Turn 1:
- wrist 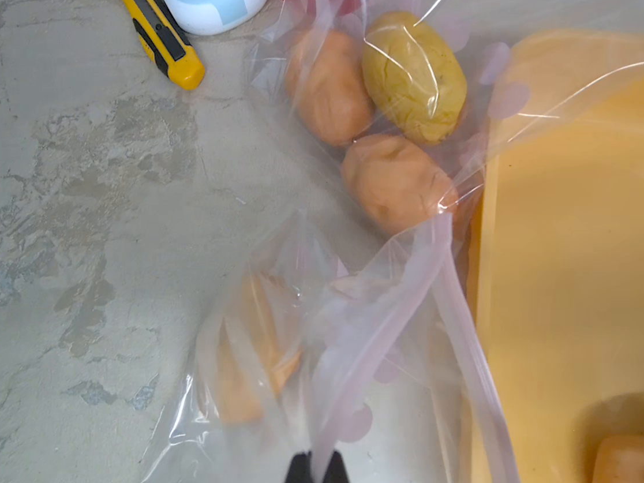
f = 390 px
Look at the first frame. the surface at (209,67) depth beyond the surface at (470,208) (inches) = 4
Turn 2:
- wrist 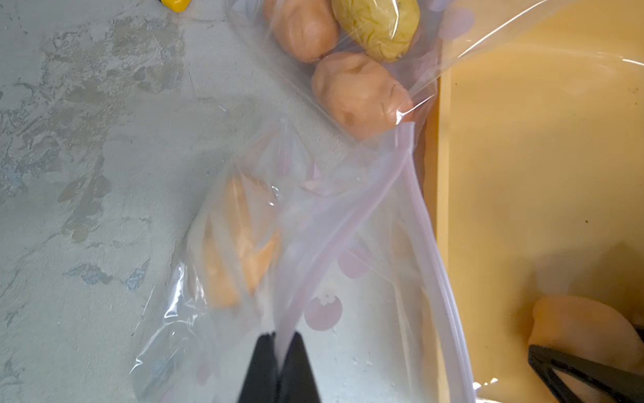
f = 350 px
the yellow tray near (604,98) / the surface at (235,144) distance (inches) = 14
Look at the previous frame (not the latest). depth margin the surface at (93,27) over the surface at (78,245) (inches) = 2
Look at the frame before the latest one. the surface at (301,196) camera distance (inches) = 13
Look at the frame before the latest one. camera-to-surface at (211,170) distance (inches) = 13
